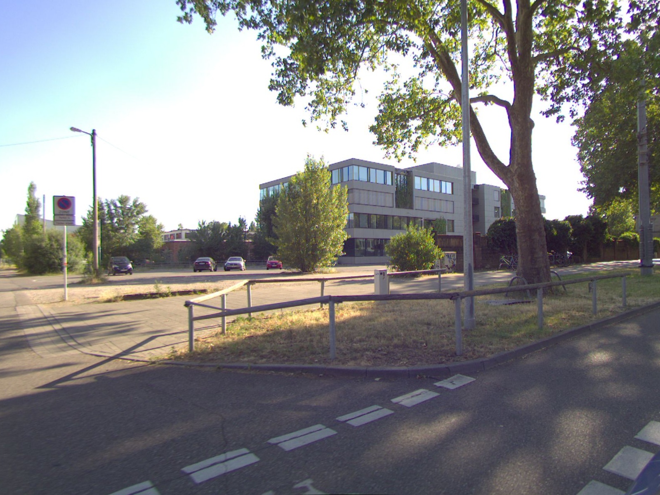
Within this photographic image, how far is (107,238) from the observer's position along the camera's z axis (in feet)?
178

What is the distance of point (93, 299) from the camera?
45.1ft

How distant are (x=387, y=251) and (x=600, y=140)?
58.8 ft

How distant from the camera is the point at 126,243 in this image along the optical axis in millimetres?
54537

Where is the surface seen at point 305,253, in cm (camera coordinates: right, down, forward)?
(-191, 48, 3254)

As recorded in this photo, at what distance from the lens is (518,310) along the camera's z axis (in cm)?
852

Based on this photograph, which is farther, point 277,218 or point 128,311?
point 277,218

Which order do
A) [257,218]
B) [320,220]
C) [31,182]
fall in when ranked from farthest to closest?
[257,218] → [31,182] → [320,220]

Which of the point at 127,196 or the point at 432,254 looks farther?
the point at 127,196

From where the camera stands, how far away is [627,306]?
29.5 ft

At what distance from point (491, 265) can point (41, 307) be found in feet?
77.3

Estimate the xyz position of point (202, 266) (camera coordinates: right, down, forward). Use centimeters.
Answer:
(-1243, 177, 4072)

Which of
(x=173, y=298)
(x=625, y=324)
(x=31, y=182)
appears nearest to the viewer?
(x=625, y=324)

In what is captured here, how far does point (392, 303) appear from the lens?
10.5m

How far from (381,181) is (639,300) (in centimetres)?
6115

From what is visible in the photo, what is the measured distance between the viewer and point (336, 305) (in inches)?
404

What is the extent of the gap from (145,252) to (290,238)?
108 feet

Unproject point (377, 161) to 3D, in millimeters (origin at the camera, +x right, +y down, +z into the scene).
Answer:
(8014, -14023, 68713)

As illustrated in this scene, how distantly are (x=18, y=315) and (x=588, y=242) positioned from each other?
138 feet

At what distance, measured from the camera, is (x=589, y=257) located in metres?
38.0

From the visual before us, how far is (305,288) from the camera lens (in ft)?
51.9

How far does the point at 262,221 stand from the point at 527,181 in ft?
219

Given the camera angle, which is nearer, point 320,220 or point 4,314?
point 4,314
